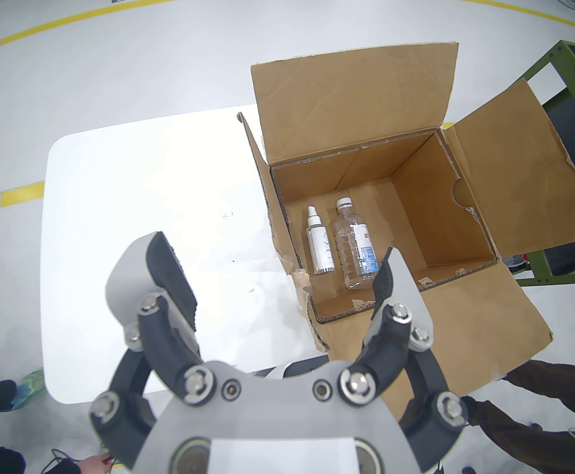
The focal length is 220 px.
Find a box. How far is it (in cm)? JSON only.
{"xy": [450, 313], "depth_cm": 26.6}
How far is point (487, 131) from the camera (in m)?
0.298
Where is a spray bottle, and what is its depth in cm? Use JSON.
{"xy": [319, 247], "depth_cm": 41.5}
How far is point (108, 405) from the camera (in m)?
0.063
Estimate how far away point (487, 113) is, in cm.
29.3
